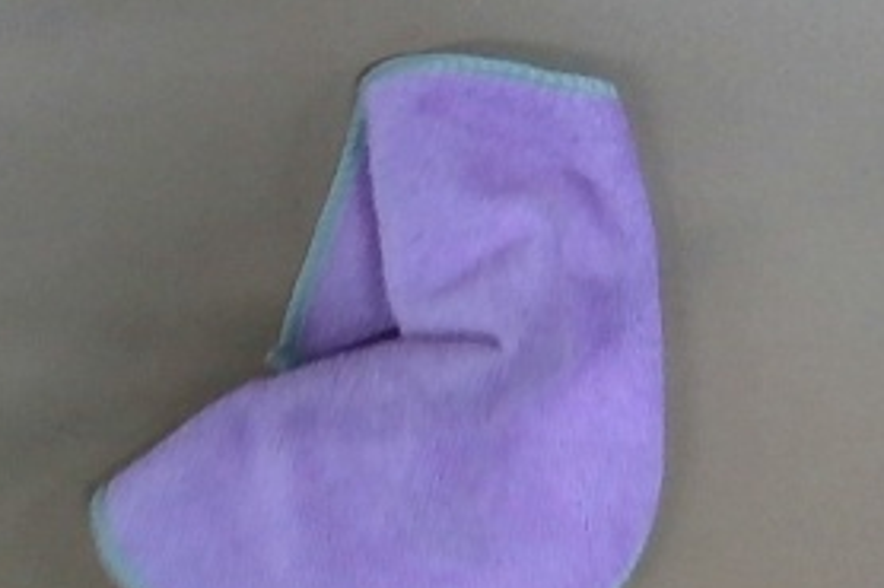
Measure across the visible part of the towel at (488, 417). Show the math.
Real size ≈ 12.4 cm
Endpoints: (294, 293), (650, 520)
Apparent size = sqrt((650 - 294)^2 + (520 - 293)^2) = 422 px
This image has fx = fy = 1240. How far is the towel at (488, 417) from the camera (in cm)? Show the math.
Distance from the camera = focal length * real size / apparent size = 1240 * 12.4 / 422 = 36.4 cm
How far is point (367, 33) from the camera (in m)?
0.339
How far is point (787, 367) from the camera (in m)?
0.370
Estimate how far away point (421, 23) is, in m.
0.338
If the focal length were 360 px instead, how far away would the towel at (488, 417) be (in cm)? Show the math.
Distance from the camera = focal length * real size / apparent size = 360 * 12.4 / 422 = 10.6 cm
